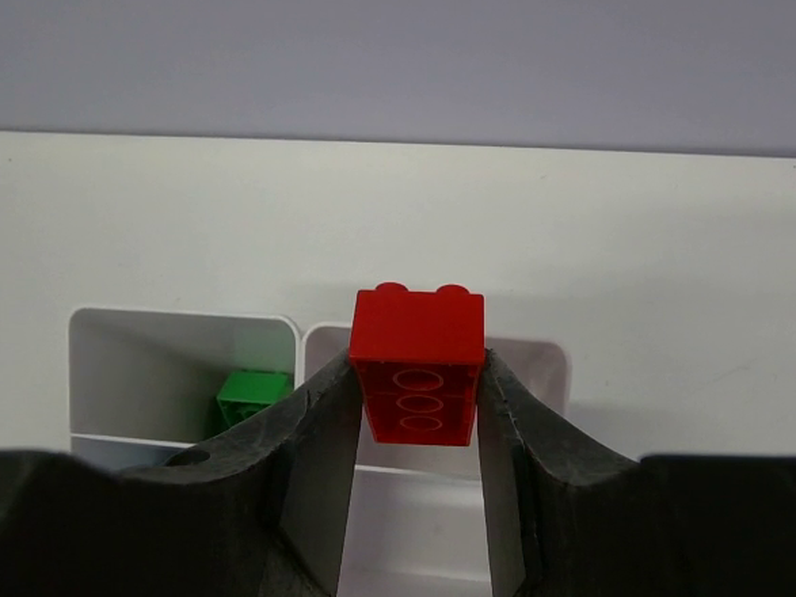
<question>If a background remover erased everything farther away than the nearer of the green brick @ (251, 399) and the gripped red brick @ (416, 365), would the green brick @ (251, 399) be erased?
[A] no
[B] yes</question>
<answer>B</answer>
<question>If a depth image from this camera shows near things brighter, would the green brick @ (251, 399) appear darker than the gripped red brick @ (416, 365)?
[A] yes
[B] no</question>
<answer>A</answer>
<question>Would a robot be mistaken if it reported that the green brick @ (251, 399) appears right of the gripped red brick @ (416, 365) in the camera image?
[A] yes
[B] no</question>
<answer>A</answer>
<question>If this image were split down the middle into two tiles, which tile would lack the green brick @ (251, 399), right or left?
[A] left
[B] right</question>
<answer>B</answer>
